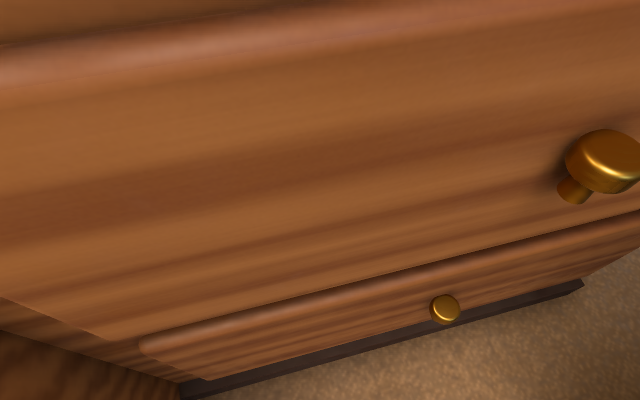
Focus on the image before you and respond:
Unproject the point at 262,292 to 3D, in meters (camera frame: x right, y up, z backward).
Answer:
(-0.037, -0.060, -0.235)

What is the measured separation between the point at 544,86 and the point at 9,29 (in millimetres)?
160

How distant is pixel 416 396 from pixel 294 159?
20.70 inches

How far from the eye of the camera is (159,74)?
0.291 feet

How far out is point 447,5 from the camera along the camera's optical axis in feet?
0.318

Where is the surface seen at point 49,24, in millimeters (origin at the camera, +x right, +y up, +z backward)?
(-64, 42, -86)

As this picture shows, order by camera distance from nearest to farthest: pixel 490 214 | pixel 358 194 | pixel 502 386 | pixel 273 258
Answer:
pixel 358 194 < pixel 273 258 < pixel 490 214 < pixel 502 386

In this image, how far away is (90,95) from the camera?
0.289ft

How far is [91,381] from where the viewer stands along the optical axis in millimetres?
296

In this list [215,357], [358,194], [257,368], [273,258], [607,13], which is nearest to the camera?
[607,13]

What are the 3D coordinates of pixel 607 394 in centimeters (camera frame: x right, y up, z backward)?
(42.3, -28.6, -53.4)

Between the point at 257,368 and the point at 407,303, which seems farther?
the point at 257,368

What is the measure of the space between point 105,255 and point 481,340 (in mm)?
581

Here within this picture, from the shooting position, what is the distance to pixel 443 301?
37.6cm

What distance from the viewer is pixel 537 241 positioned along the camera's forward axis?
33.4 centimetres

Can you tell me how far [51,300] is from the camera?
0.559 feet

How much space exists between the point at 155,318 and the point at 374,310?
0.689ft

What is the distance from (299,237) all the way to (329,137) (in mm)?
72

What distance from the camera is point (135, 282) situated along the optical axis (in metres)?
0.177

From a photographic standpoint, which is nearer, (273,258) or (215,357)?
(273,258)

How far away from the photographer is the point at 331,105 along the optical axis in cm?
11.1

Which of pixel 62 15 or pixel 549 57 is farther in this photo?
pixel 549 57

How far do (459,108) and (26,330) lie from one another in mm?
277
